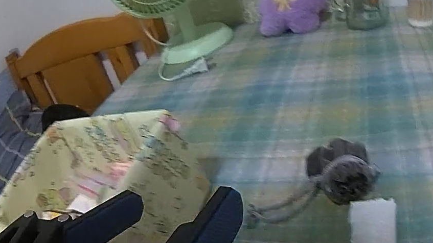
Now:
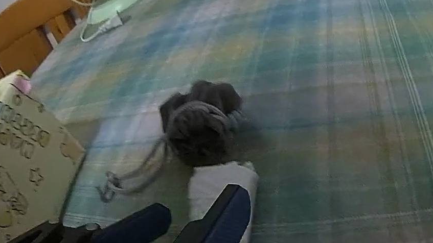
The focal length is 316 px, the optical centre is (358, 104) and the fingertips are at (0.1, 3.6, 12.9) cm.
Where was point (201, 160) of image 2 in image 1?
[352, 197]
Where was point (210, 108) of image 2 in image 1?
[359, 160]
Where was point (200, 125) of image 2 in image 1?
[356, 173]
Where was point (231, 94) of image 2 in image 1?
[364, 150]
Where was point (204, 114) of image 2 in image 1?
[358, 165]
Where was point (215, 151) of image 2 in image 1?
[362, 191]
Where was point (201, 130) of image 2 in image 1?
[356, 176]
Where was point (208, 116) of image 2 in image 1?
[361, 166]
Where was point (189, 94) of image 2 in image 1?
[335, 148]
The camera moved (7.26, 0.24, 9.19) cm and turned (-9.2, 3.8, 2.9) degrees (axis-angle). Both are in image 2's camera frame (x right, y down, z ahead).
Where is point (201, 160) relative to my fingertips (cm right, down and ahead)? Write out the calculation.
Match in image 1: (352, 197)
Lens distortion: too large to triangulate
Depth by eye: about 17.3 cm
Right of the camera: about -9.6 cm
Down from the camera: about 3.4 cm
Offset = (right, down, depth) - fingertips = (-9.6, 3.4, 17.3) - (0.1, 3.6, 12.9) = (-9.7, -0.2, 4.4) cm
Would the fingertips close on that exact spot? no
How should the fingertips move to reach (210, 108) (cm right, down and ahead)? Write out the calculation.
Match in image 1: (359, 160)
Lens distortion: too large to triangulate
Depth by eye: about 17.3 cm
Right of the camera: about -8.8 cm
Down from the camera: about 0.2 cm
Offset = (right, down, depth) - fingertips = (-8.8, 0.2, 17.3) - (0.1, 3.6, 12.9) = (-8.9, -3.4, 4.4) cm
Would the fingertips close on that exact spot? no
